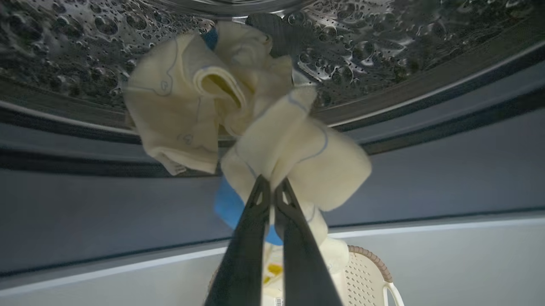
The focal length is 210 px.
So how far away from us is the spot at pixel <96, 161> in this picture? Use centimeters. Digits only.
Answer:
14.9
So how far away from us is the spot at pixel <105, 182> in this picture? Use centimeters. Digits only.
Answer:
14.6
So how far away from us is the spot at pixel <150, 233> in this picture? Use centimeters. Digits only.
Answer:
15.1
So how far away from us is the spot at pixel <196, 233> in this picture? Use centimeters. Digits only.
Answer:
16.7
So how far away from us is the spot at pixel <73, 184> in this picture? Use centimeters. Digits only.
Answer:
13.2
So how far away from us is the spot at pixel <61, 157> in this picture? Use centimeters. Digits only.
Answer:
13.5
